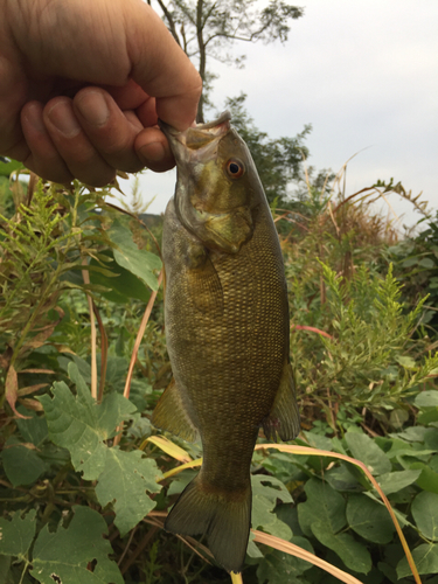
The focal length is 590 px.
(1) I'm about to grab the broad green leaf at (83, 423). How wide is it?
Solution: 11.0 centimetres
